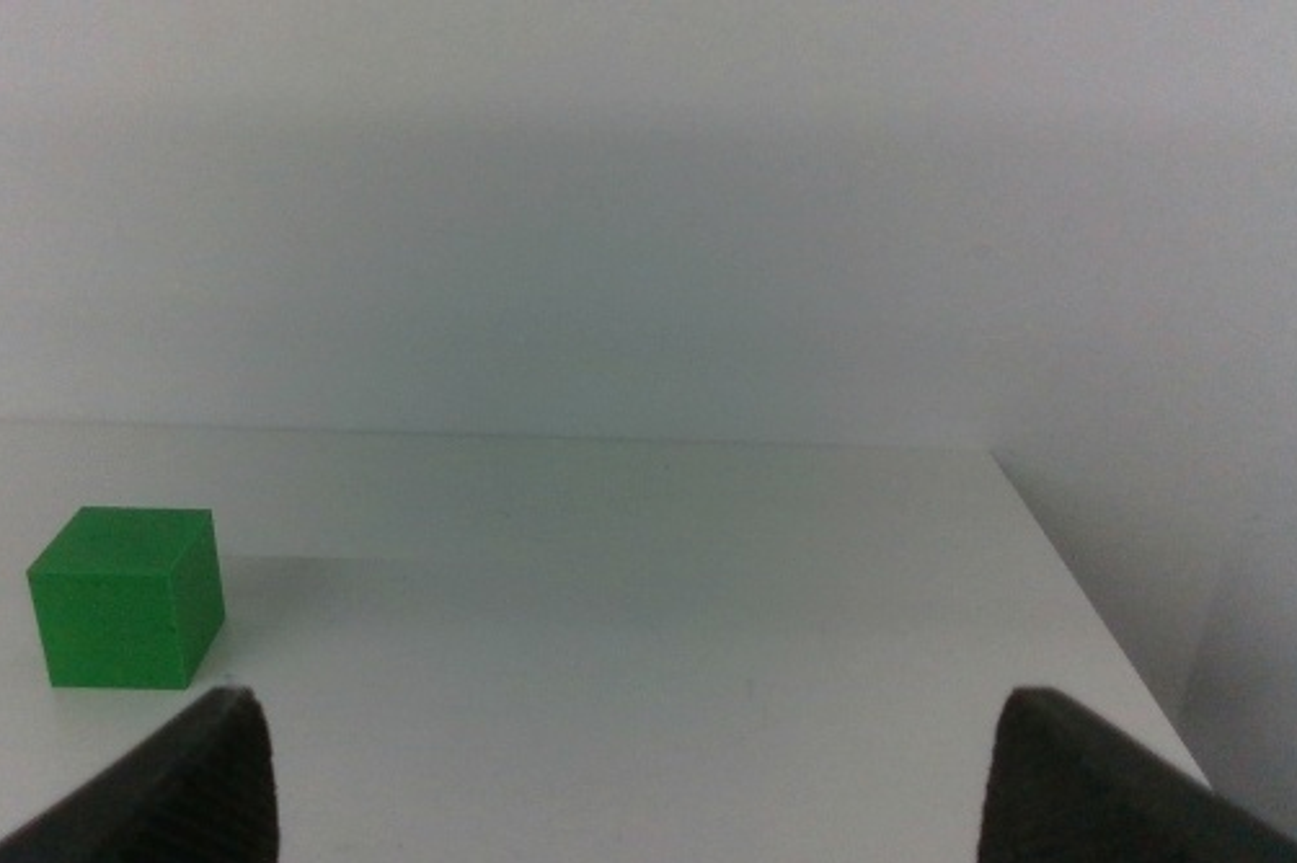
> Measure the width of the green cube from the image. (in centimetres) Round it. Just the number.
7
